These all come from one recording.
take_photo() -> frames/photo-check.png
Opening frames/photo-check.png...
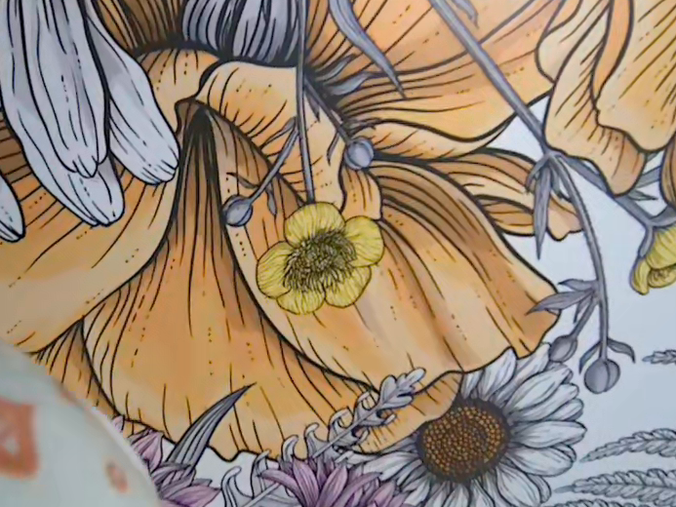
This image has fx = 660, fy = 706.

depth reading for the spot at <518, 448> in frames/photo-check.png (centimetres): 43
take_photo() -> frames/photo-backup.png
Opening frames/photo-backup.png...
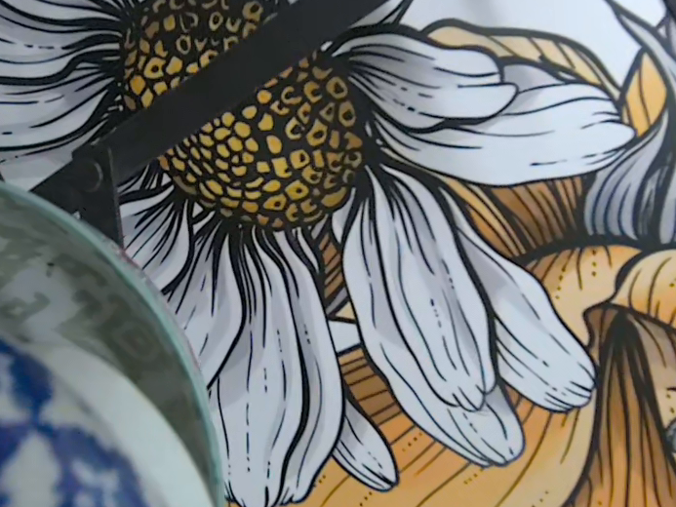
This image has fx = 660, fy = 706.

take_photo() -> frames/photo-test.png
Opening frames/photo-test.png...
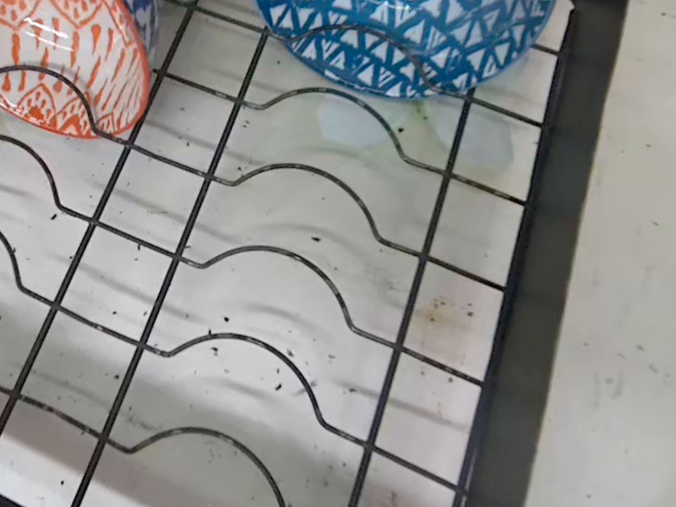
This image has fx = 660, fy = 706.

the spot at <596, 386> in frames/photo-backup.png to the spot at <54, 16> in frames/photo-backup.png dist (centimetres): 25
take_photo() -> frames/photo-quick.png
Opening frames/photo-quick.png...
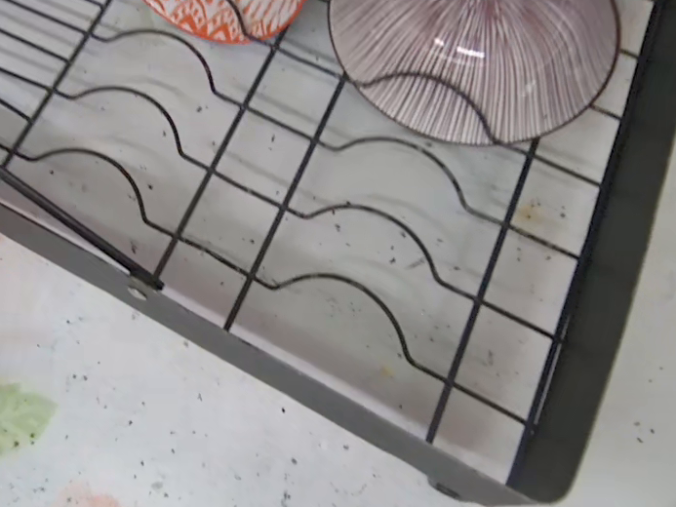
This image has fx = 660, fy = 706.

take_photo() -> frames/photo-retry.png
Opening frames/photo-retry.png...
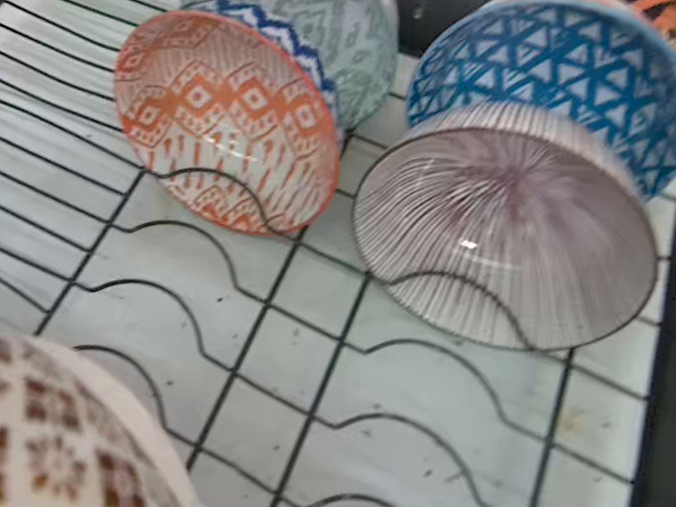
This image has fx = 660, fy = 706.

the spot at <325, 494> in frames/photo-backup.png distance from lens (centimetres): 30
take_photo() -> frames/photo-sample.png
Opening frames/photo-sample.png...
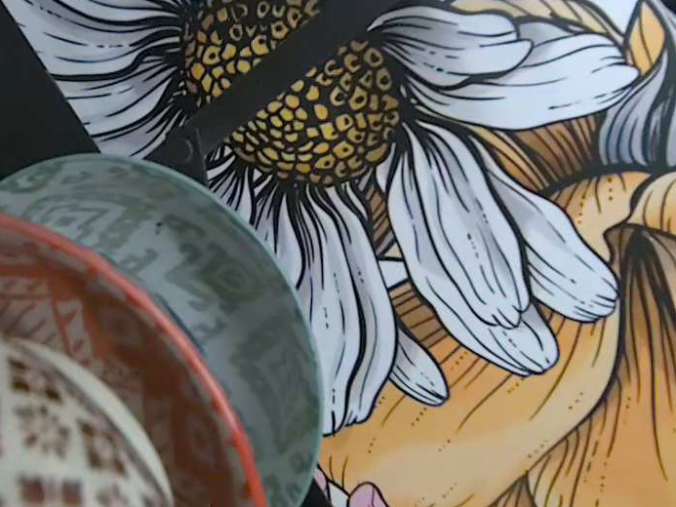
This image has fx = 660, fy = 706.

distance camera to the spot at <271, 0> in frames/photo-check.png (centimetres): 29
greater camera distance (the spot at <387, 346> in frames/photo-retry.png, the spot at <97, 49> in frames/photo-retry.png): spot at <97, 49> in frames/photo-retry.png
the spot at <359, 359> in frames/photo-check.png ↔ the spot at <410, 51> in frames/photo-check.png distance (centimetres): 16
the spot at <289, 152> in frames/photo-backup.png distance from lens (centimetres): 26
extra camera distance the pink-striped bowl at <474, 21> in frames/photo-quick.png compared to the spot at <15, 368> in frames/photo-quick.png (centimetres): 5
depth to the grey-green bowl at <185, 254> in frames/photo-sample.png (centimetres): 17
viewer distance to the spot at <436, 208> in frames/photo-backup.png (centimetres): 26
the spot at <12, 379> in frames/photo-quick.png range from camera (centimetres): 28
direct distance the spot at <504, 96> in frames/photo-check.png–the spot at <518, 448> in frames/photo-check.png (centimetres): 20
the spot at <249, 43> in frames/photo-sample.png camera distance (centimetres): 29
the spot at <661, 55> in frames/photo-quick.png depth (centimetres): 33
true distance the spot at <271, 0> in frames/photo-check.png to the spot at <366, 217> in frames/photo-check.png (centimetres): 11
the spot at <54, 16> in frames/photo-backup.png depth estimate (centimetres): 24
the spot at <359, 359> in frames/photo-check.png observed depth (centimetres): 37
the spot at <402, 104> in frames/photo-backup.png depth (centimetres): 25
